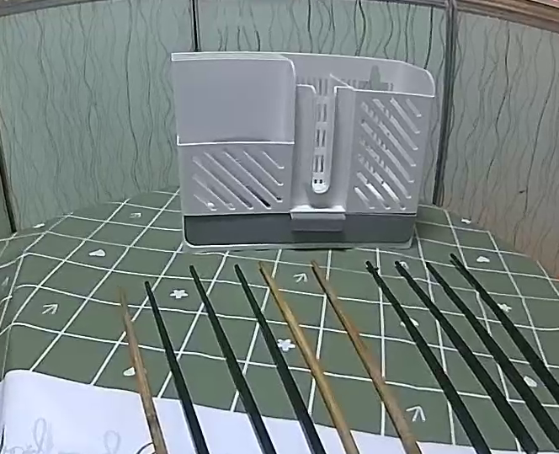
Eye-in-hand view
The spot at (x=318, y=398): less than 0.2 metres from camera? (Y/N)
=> N
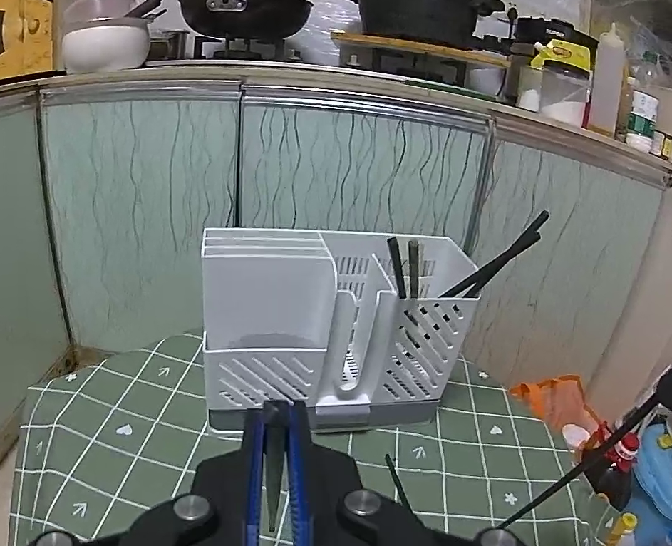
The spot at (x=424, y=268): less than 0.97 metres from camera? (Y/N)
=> Y
